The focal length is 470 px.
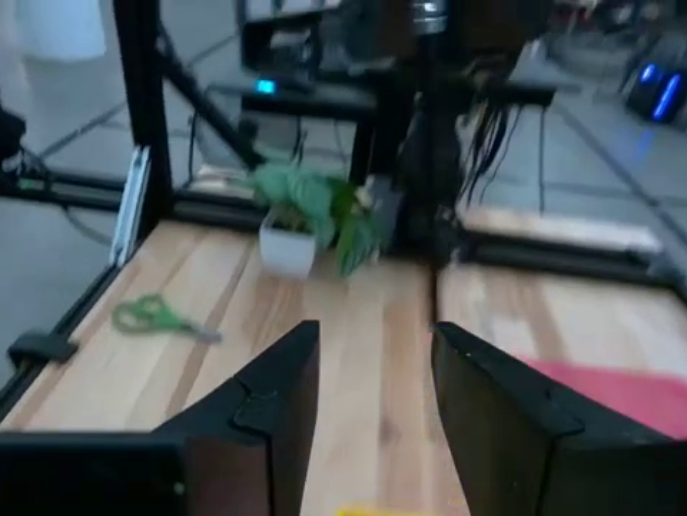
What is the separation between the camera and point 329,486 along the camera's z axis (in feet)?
1.228

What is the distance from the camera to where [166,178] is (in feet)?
2.065

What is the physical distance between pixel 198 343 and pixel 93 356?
100 millimetres

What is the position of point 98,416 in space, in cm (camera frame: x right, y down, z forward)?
(-21.4, 13.8, 39.9)

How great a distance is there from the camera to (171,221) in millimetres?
664

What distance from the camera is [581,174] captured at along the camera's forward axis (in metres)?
3.412

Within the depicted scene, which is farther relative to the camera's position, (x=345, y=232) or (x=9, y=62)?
(x=9, y=62)

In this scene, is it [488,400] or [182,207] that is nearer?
[488,400]

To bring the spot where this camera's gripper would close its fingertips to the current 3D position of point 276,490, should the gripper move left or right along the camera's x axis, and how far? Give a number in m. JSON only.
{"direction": "left", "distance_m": 0.018}

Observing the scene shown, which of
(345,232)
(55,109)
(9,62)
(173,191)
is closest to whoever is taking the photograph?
(345,232)

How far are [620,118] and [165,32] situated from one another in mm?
5220

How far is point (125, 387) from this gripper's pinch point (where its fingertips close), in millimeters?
395

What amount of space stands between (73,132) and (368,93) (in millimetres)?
2667

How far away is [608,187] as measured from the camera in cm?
327.0

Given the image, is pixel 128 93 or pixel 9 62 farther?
pixel 9 62

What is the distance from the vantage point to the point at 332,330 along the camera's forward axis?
522 mm

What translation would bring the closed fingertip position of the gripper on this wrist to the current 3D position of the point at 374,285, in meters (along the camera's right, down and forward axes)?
(0.031, 0.017, 0.485)

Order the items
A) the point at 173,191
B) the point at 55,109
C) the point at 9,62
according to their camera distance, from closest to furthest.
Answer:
1. the point at 173,191
2. the point at 55,109
3. the point at 9,62

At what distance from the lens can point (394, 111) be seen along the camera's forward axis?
1.034 metres

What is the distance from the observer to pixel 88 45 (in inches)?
158.30

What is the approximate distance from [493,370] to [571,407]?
1.5cm

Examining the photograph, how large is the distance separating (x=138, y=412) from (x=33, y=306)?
165.9 cm

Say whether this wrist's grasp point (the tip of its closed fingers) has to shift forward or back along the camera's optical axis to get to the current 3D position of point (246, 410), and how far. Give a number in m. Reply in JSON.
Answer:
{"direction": "back", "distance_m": 0.045}

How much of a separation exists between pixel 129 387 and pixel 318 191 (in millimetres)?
270

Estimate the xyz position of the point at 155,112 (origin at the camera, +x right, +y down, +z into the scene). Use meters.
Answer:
(-0.233, -0.180, 0.571)

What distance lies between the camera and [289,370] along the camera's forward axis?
0.078m

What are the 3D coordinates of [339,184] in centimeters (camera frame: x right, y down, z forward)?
(-0.4, -8.5, 54.0)
